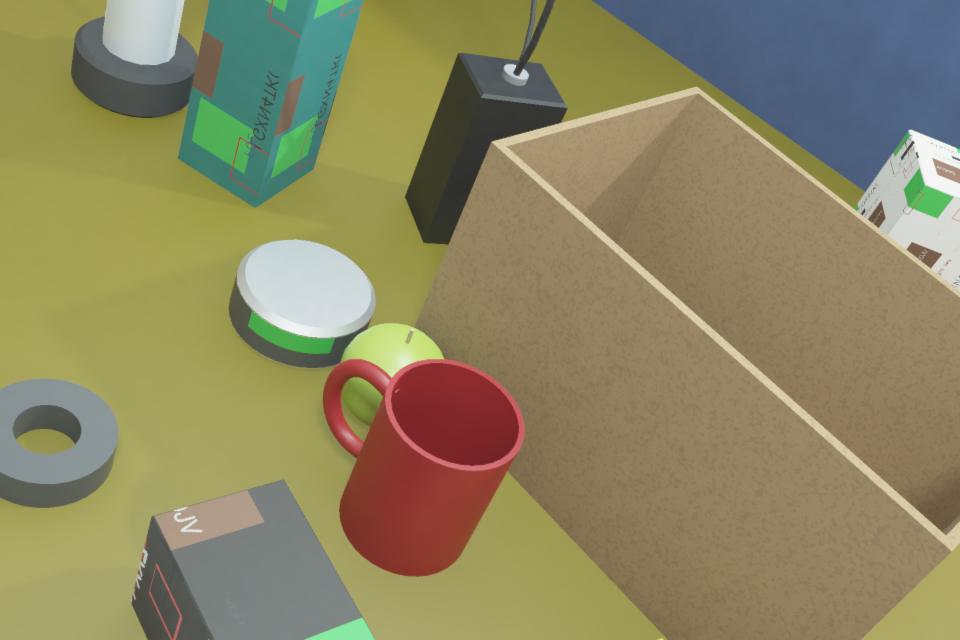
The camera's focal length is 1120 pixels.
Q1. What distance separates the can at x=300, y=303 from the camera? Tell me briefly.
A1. The distance from the camera to the can at x=300, y=303 is 65.9 cm.

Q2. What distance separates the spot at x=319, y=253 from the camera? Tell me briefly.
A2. The distance from the camera to the spot at x=319, y=253 is 69.8 cm.

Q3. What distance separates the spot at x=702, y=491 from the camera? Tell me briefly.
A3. The distance from the camera to the spot at x=702, y=491 is 56.9 cm.

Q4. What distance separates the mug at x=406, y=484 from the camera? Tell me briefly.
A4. The distance from the camera to the mug at x=406, y=484 is 54.5 cm.

